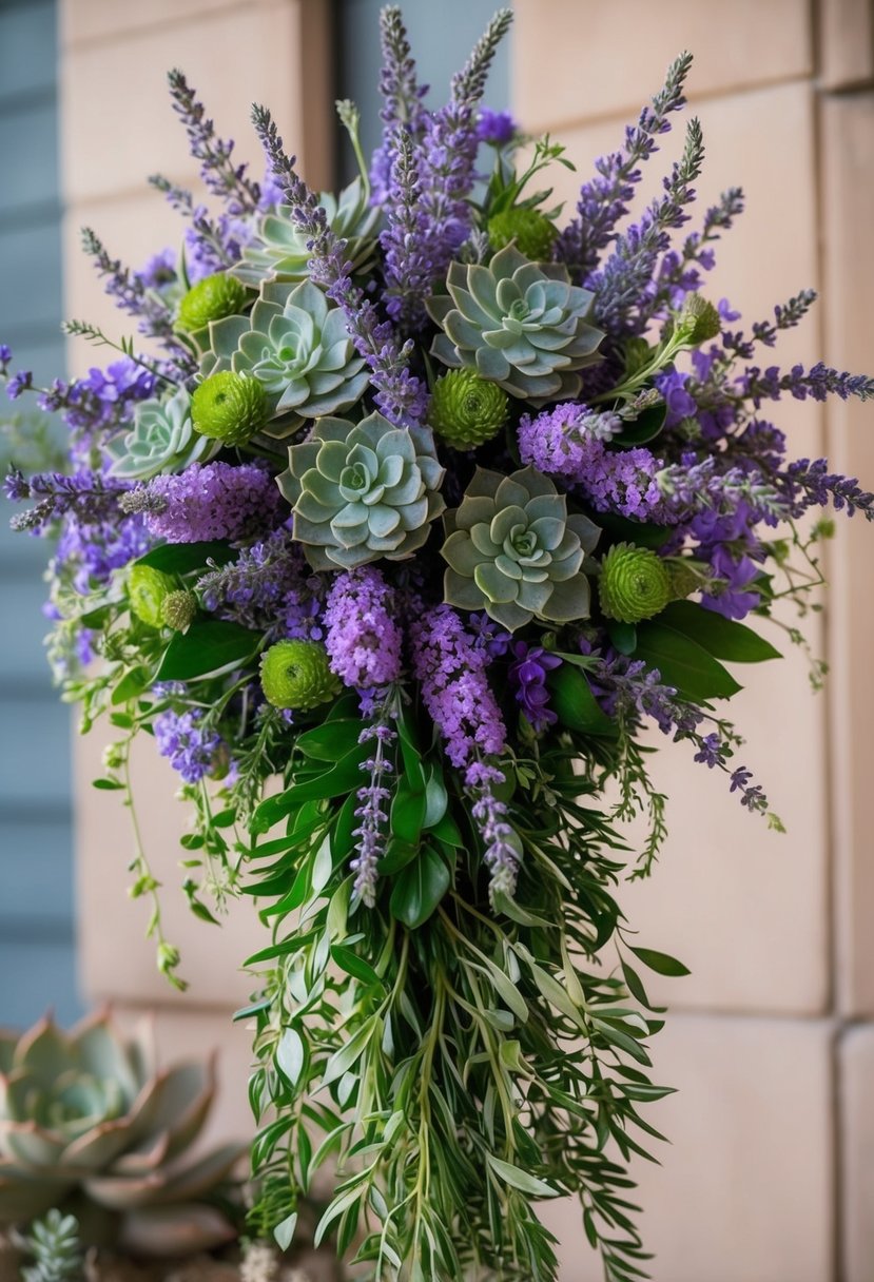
Find the depth of the purple lavender flower at (210,503). [millimetres] Tell me briefly.
Answer:
About 900 mm from the camera.
From where this photo was taken, how far away is the green leaf at (718,634) (millimetres)? Tell me briefly.
Answer:
Somewhere near 982 mm.
Roughly how far is the purple lavender flower at (210,503) from the lavender sprig at (343,290) in the actual scene (millimetres)? Tell me briefly.
Answer:
About 130 mm, straight-line.
Where along the depth axis is the green seed pod at (634,583), counting from the camera (millimetres)? Tell me briefly.
Answer:
About 887 mm.
distance from camera to the green succulent rosette at (517,326) (millimetres)? Answer in a sentence.
Answer:
That's 899 mm.
In the actual world, the green seed pod at (634,583) is how far from the green leaf at (718,634) (millimetres)? Tell me briefly.
Answer:
~115 mm
please estimate depth for the purple lilac cluster at (457,686)
[millimetres] Answer in a sentence.
Answer:
It's about 881 mm away.
